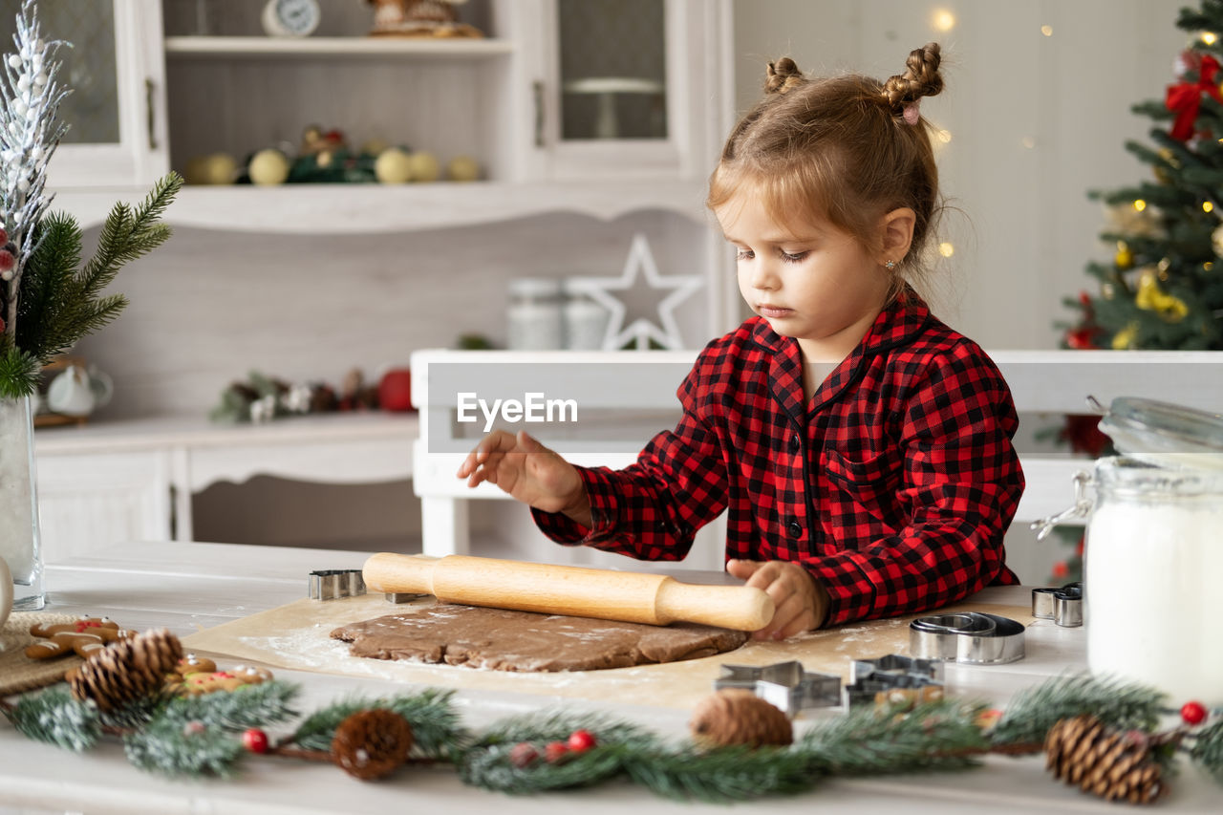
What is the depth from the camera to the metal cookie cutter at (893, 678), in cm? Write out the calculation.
Edges: (845, 686), (944, 667)
Actual size across the line of sight ≈ 5.8 cm
Size in the image = √((944 - 845)² + (686 - 667)²) = 101 px
Focal length ≈ 1280 px
Distance = focal length · actual size / size in the image = 1280 · 5.8 / 101 = 73.5 cm
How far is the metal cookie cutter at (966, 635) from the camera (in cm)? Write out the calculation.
Edges: (909, 637), (1024, 637)
Actual size across the line of sight ≈ 7.5 cm
Size in the image = 1024 - 909 = 115 px
Distance = focal length · actual size / size in the image = 1280 · 7.5 / 115 = 83.5 cm
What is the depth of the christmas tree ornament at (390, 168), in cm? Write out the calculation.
Edges: (374, 165), (411, 165)
Actual size across the line of sight ≈ 7.8 cm
Size in the image = 411 - 374 = 37 px
Distance = focal length · actual size / size in the image = 1280 · 7.8 / 37 = 269.8 cm
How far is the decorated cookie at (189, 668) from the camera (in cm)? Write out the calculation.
Edges: (168, 676), (216, 665)
Actual size across the line of sight ≈ 3.1 cm
Size in the image = √((216 - 168)² + (676 - 665)²) = 49 px
Distance = focal length · actual size / size in the image = 1280 · 3.1 / 49 = 81.0 cm
